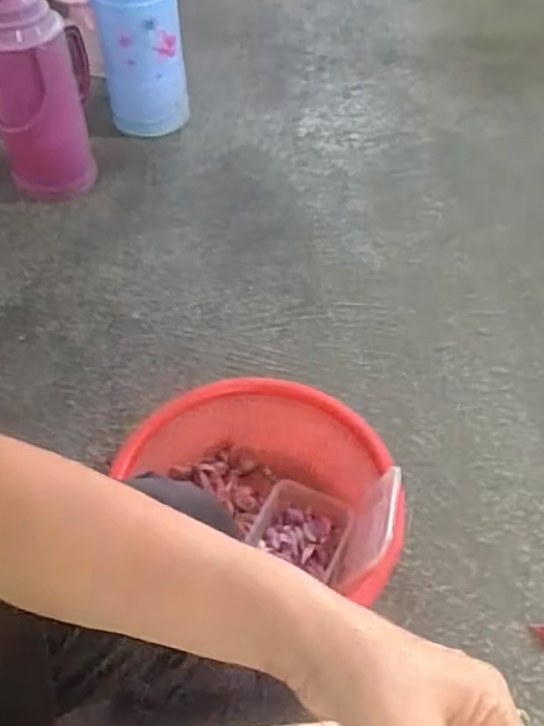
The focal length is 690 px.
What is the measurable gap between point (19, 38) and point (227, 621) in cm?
113.8

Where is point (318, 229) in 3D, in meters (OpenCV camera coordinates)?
(0.086, -0.244, 1.268)

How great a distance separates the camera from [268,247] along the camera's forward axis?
1.240 metres

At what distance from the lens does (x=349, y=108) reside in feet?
5.025

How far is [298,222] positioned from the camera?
1283 mm

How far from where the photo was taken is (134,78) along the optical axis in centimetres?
146.3

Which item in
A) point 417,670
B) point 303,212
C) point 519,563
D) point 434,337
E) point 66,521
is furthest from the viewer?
point 303,212

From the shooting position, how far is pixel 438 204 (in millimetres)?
1296

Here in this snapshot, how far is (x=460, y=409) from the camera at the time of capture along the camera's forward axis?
101.7 centimetres

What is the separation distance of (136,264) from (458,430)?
24.66 inches

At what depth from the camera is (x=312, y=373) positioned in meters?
1.064

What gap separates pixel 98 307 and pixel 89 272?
9.7 centimetres

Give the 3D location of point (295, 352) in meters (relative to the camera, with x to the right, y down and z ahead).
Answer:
(0.038, -0.017, 1.095)

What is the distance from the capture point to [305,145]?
1.452 metres

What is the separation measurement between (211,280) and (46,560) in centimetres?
88.2

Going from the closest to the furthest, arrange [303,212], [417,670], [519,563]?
1. [417,670]
2. [519,563]
3. [303,212]

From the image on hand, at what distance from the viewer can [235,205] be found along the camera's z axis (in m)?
1.311

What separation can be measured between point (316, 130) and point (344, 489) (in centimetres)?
84.9

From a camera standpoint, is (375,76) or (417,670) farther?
(375,76)

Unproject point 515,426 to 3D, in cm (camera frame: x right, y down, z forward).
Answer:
(35.6, 9.3, 100.5)

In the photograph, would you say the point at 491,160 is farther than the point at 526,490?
Yes

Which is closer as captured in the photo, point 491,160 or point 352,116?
point 491,160

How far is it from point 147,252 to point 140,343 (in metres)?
0.215
